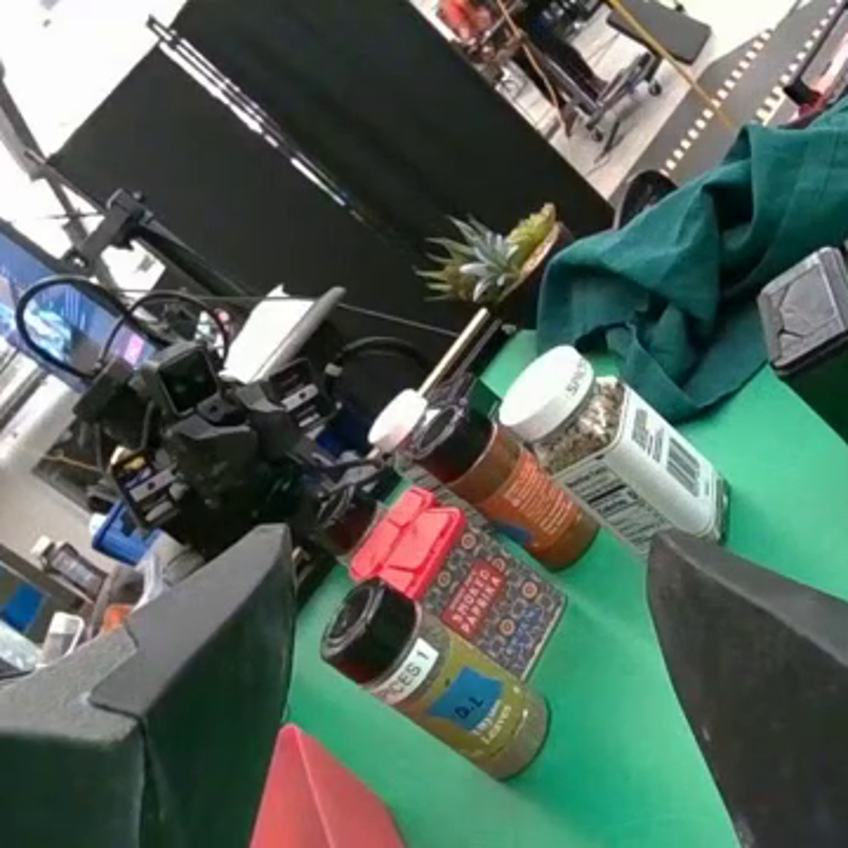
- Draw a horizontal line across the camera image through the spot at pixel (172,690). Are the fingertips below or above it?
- above
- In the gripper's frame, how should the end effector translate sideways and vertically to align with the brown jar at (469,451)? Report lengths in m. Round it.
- right 0.02 m, down 0.10 m
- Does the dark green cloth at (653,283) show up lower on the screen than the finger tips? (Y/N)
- N
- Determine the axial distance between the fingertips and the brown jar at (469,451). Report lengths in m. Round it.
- 0.28 m
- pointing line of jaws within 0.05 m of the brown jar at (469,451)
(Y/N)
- N
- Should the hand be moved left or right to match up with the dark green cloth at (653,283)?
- right
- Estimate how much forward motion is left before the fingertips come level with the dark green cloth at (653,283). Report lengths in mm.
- 349 mm
